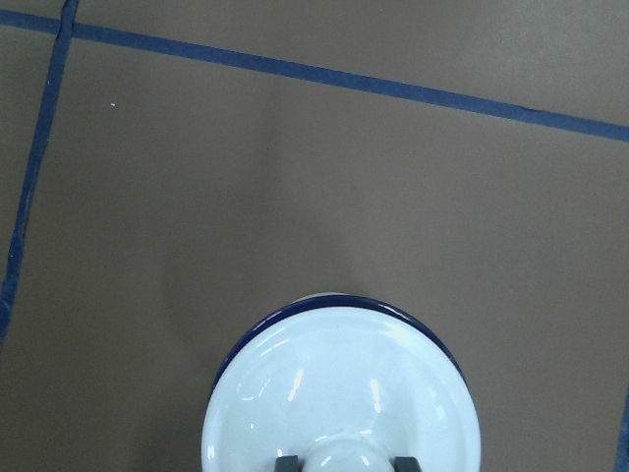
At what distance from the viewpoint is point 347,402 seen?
0.176m

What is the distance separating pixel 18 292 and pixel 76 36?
0.166m

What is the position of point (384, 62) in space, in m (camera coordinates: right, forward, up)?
(0.044, 0.291, 0.112)

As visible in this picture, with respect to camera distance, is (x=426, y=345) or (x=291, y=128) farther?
(x=291, y=128)

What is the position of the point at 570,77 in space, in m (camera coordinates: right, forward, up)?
(0.163, 0.291, 0.103)

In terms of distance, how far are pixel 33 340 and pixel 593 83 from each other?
38.8 cm

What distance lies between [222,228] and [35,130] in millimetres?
134

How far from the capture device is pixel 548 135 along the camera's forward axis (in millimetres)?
290

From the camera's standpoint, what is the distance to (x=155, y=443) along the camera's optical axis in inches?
11.07

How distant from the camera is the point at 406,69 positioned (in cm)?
29.0

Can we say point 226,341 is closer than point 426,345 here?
No

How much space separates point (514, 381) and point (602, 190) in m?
0.133

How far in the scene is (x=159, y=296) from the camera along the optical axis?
28.5 cm

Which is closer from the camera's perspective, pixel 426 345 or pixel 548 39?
pixel 426 345

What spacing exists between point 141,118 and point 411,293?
0.665 feet

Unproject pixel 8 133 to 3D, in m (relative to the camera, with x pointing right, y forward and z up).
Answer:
(-0.194, 0.288, 0.067)

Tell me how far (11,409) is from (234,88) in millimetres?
243

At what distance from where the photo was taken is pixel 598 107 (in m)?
0.290

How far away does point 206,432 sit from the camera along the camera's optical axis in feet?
0.586

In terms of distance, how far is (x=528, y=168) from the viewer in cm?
28.9

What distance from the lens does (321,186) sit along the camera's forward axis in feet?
0.944
